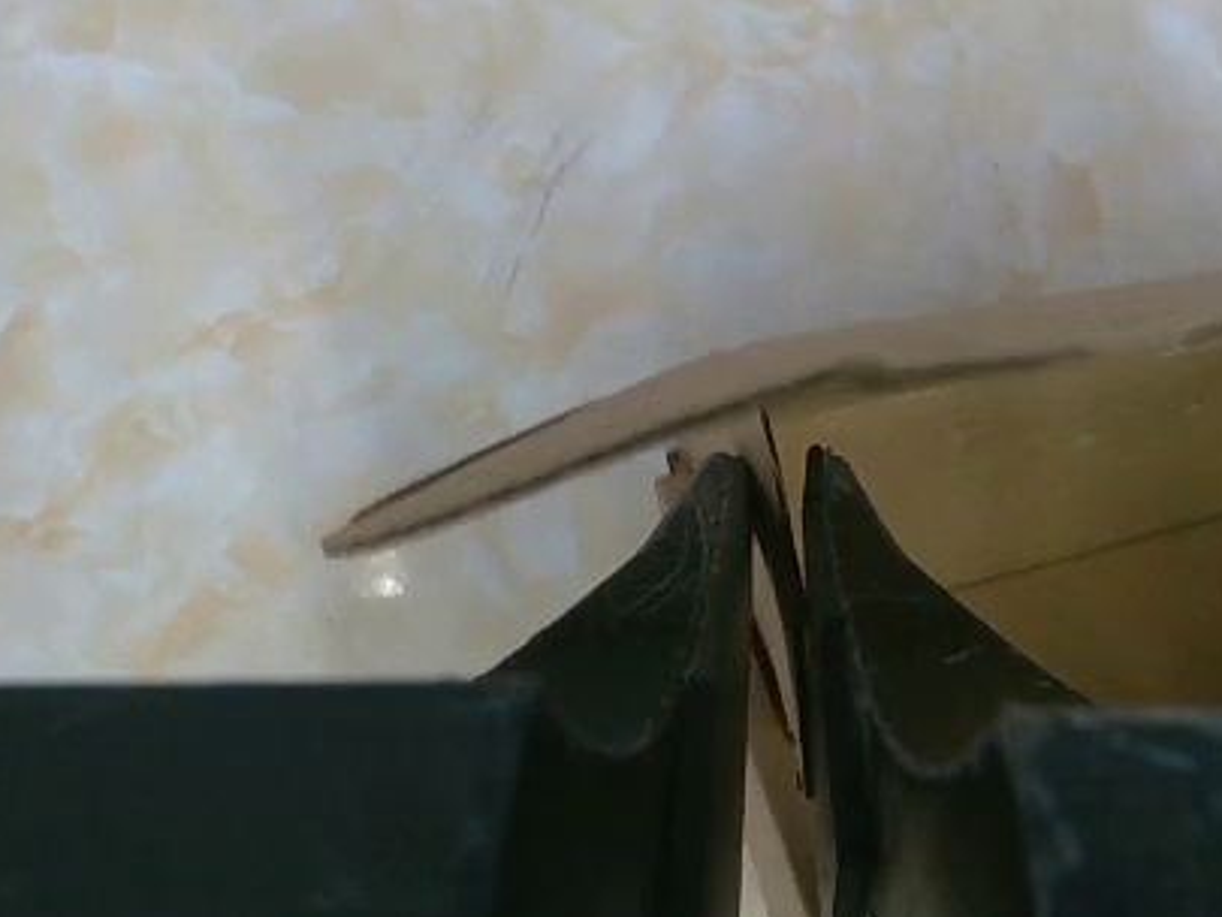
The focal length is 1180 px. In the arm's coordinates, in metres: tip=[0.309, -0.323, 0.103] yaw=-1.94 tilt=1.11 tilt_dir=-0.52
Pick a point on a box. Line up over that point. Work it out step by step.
Box: at (1063, 453)
Where the gripper would land: (663, 523)
Gap right in the image: about 0.076 m
Gap up in the image: about 0.014 m
Image right, in the arm's axes = (cos(yaw), sin(yaw)) = (cos(-1.94), sin(-1.94)) = (-0.361, -0.933)
Image up, in the arm's axes = (-sin(yaw), cos(yaw)) = (0.933, -0.361)
Move = gap right * image right + gap up * image up = 0.076 * (-0.361, -0.933) + 0.014 * (0.933, -0.361) = (-0.014, -0.076) m
Target = tip + move = (0.309, -0.323) + (-0.014, -0.076) = (0.295, -0.399) m
Distance to move = sqrt((-0.014)^2 + (-0.076)^2) = 0.077 m
Already lined up (within 0.02 m)? 0.077 >= 0.02, so no
